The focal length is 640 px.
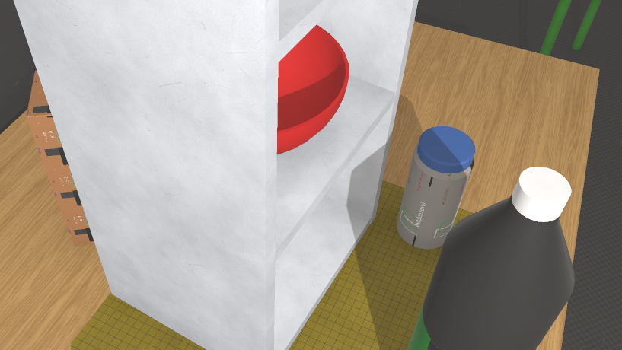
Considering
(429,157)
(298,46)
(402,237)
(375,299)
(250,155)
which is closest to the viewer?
(250,155)

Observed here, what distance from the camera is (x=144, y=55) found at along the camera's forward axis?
373 millimetres

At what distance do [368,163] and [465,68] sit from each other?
1.165 ft

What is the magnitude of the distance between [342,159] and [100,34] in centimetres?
22.9

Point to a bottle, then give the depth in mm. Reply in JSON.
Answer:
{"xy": [499, 278], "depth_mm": 398}

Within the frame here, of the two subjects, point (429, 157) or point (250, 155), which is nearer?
point (250, 155)

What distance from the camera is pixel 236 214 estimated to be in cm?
43.6

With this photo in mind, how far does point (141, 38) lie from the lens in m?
0.364

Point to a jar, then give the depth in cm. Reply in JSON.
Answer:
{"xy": [435, 186], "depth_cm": 64.2}

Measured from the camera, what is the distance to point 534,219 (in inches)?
14.82

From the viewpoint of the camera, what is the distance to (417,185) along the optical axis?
2.153ft

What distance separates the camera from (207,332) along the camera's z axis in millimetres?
599

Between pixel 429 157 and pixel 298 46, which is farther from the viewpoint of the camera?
pixel 429 157

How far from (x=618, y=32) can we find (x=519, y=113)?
5.368 feet

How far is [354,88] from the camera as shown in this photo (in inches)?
23.59

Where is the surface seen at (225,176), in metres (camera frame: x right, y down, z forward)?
(-0.055, 0.001, 0.412)

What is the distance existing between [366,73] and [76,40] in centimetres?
28.4

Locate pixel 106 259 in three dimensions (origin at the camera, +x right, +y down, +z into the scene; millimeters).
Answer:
(-197, 81, 610)

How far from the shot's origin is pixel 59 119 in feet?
1.565
